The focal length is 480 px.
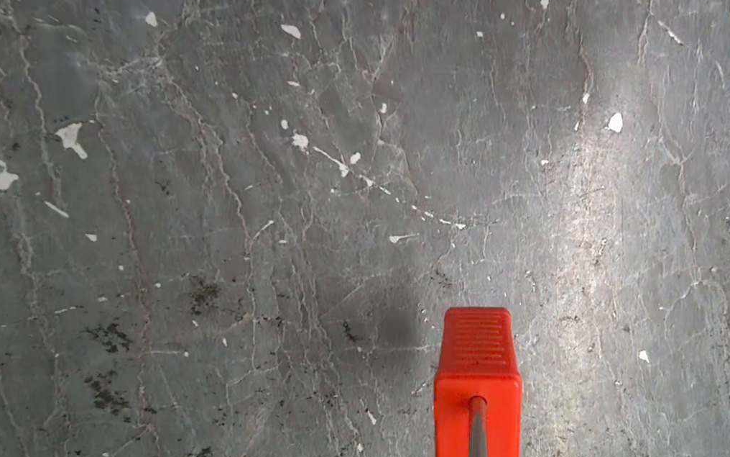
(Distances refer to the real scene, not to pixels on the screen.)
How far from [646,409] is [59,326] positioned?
9.12 inches

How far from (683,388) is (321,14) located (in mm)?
213

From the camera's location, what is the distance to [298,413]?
192 millimetres

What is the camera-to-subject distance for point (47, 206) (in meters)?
0.192

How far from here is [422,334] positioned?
0.192 metres

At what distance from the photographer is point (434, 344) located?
19.2 centimetres

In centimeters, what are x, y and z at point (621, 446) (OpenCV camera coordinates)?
(11.5, 9.2, 19.2)

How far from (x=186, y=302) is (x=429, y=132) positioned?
0.107 meters

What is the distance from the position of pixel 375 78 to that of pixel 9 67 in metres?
0.117

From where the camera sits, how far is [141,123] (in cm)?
19.3

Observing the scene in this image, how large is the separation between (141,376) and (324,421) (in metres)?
0.065

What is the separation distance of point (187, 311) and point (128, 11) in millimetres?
97

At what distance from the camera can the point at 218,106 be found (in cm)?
19.3

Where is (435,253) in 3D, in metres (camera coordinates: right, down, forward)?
(0.030, 0.010, 0.193)

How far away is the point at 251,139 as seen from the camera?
7.60 inches

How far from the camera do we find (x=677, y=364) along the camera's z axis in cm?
19.3

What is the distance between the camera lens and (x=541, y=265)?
0.193 metres

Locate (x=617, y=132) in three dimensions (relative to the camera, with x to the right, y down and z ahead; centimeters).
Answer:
(10.9, -3.9, 19.4)
